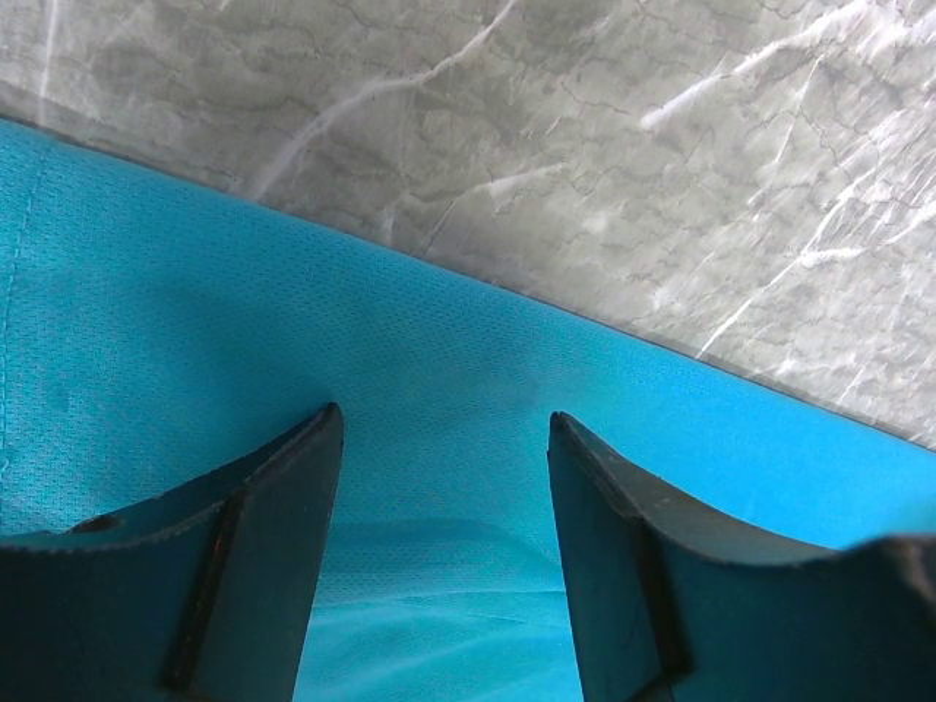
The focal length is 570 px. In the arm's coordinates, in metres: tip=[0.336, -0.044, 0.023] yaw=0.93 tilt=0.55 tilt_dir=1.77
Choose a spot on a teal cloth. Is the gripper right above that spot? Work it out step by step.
Teal cloth: pixel (440, 424)
Where the gripper would land: (429, 401)
Error right in the picture ≈ 0.003 m
Error up in the picture ≈ -0.009 m
Picture right, in the arm's axes = (cos(yaw), sin(yaw)) = (cos(0.93), sin(0.93)) = (0.598, 0.802)
Picture up, in the arm's axes = (-sin(yaw), cos(yaw)) = (-0.802, 0.598)
Move = error right * picture right + error up * picture up = 0.003 * (0.598, 0.802) + (-0.009) * (-0.802, 0.598) = (0.009, -0.003) m
Goal = tip + move = (0.336, -0.044) + (0.009, -0.003) = (0.345, -0.047) m
Length of the move = sqrt(0.009^2 + (-0.003)^2) = 0.009 m
Lined up (within 0.02 m)? 0.009 < 0.02, so yes
